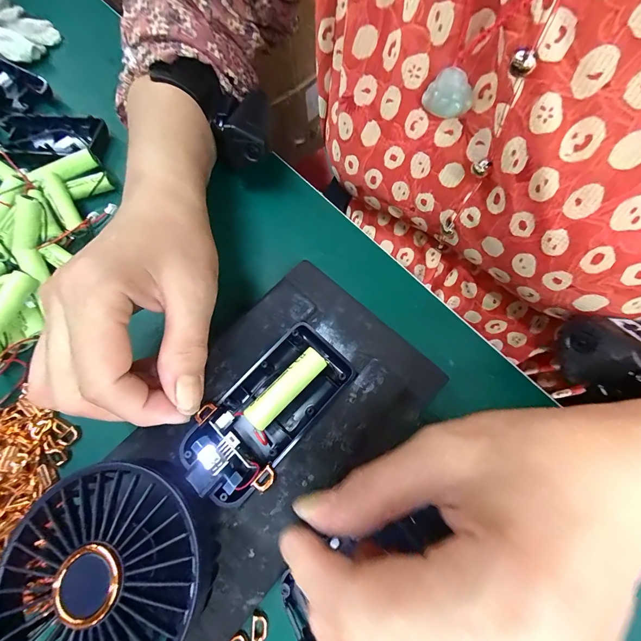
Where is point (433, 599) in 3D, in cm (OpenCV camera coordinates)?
(2.8, 6.9, 7.8)

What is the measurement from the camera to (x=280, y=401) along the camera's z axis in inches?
6.55

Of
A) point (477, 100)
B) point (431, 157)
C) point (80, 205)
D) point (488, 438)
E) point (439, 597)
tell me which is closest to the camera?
point (439, 597)

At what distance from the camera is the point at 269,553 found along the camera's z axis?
0.167 metres

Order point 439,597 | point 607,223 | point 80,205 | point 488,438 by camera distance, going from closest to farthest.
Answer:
1. point 439,597
2. point 488,438
3. point 607,223
4. point 80,205

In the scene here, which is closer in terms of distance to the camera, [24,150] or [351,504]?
[351,504]

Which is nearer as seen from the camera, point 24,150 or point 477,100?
point 477,100

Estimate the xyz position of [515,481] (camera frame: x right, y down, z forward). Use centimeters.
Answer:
(5.7, 4.7, 9.3)

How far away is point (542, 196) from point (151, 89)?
0.820ft

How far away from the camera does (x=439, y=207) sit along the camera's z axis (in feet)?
0.665

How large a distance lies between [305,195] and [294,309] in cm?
12.1

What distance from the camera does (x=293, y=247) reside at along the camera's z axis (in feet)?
0.854

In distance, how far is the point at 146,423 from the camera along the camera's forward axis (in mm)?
142

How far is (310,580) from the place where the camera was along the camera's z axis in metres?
0.100

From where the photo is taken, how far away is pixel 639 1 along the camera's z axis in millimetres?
114

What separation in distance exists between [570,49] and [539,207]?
6.2cm

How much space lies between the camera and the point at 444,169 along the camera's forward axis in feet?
0.619

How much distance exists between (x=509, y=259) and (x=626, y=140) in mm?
70

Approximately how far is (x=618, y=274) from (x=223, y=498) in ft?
0.732

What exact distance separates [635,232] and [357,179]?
0.517 ft

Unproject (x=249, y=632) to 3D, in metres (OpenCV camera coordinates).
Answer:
(-0.036, 0.159, 0.161)

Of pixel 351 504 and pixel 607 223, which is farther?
pixel 607 223

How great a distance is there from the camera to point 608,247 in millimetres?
151
